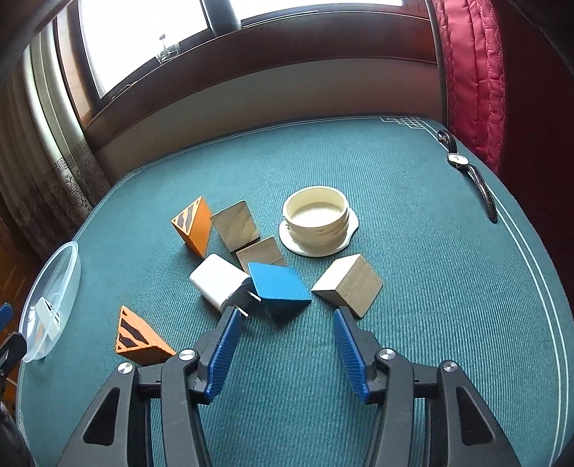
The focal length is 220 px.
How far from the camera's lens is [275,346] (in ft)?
0.395

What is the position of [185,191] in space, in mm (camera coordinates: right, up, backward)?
(-142, 61, -290)

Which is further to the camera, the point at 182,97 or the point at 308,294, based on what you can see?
the point at 182,97

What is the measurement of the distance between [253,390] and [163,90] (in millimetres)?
617

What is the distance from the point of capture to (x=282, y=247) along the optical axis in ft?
0.573

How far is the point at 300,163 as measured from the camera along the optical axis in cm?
26.5

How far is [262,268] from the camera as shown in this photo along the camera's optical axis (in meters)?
0.137

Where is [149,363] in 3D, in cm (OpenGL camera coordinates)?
(-9.7, -8.8, -11.4)

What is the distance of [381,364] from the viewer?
0.067 m

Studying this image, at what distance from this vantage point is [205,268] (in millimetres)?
148

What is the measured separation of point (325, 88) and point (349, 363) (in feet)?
1.555

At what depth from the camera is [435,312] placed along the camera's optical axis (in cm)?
10.8

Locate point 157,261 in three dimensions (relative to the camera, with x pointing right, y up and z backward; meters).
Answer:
(-0.133, -0.026, -0.201)

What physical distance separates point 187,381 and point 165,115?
23.87 inches

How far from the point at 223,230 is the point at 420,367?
15.5 centimetres

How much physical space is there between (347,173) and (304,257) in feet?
0.386

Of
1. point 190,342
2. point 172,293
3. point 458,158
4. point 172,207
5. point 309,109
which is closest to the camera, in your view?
point 190,342

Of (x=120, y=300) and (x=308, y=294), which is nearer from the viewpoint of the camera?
(x=308, y=294)

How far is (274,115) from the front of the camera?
1.458 feet

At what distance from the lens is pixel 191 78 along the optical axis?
1.285ft

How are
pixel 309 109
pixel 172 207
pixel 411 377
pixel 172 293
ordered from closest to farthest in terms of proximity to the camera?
pixel 411 377 → pixel 172 293 → pixel 172 207 → pixel 309 109

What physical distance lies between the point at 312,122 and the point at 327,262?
0.320 m

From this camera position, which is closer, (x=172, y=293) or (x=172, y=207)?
(x=172, y=293)
